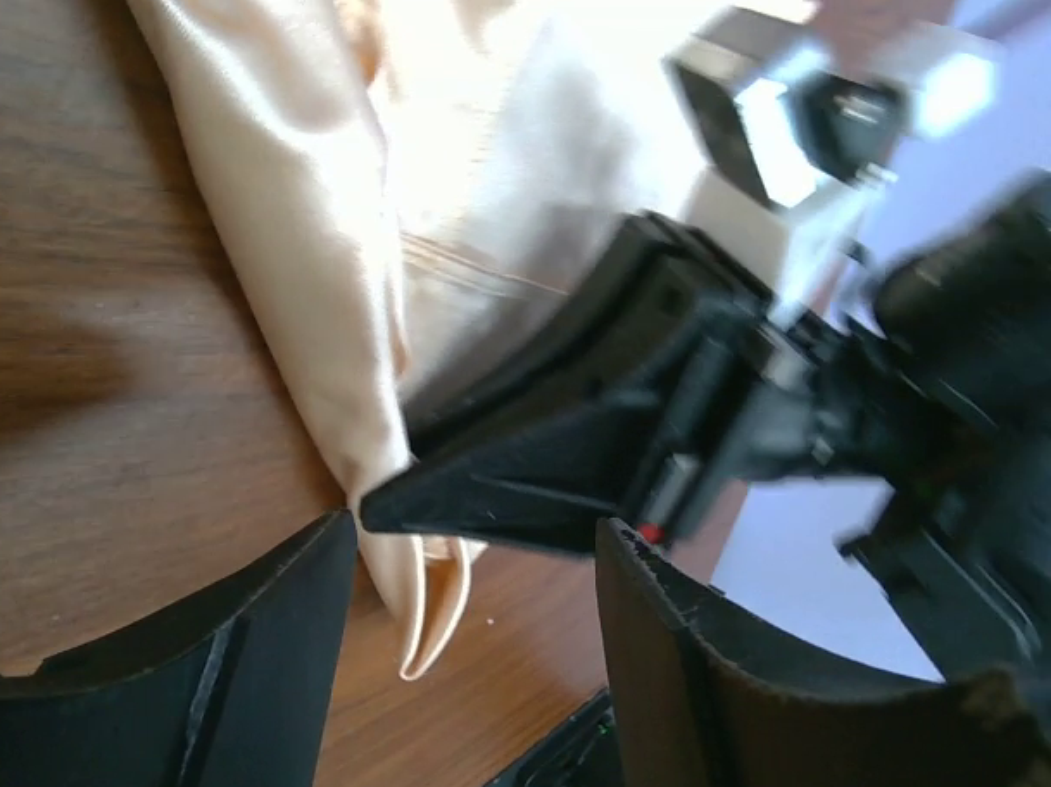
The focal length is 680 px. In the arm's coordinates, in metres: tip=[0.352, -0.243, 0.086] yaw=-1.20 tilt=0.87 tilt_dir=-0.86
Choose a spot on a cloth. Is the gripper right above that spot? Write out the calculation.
Cloth: at (416, 166)
Where the gripper would land: (273, 401)
Offset right in the image ≈ 0.057 m
Offset up in the image ≈ 0.055 m
Image right, in the arm's axes = (cos(yaw), sin(yaw)) = (cos(-1.20), sin(-1.20)) = (0.362, -0.932)
Image up, in the arm's axes = (-sin(yaw), cos(yaw)) = (0.932, 0.362)
Move = offset right * image right + offset up * image up = 0.057 * (0.362, -0.932) + 0.055 * (0.932, 0.362) = (0.072, -0.033) m
New position = tip + move = (0.352, -0.243) + (0.072, -0.033) = (0.424, -0.276) m
Length of the move = sqrt(0.072^2 + (-0.033)^2) = 0.079 m
Lined up (within 0.02 m)? 0.079 >= 0.02, so no
